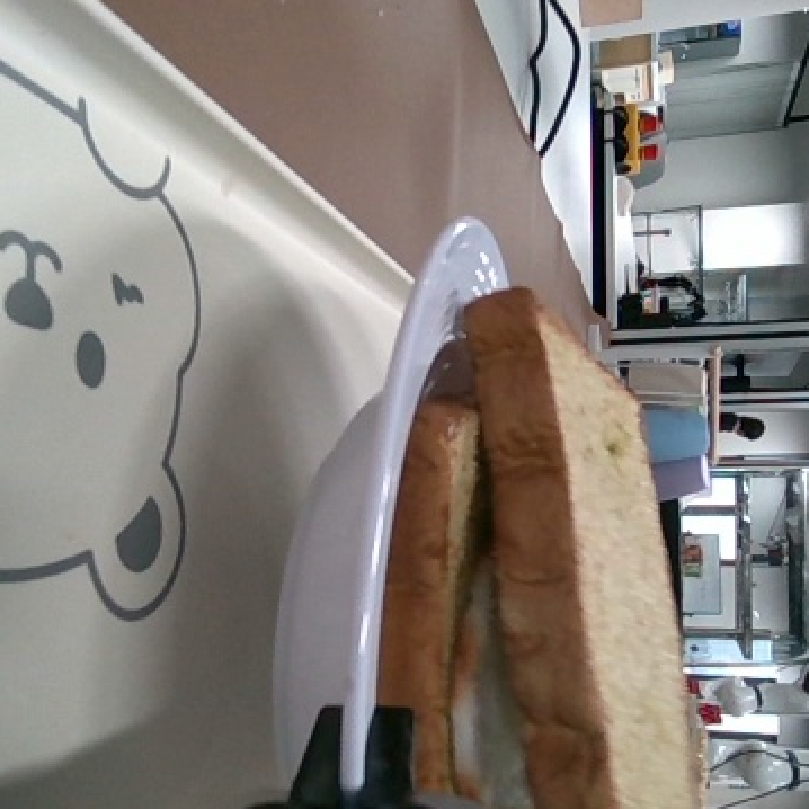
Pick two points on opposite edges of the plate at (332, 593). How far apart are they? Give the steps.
Real size ≈ 12.5 cm
Edges: (294, 773), (456, 222)
Size in the image = √((456 − 294)² + (773 − 222)²) = 574 px
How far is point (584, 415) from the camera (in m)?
0.23
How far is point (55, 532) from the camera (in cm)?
16.0
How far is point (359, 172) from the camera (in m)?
0.33
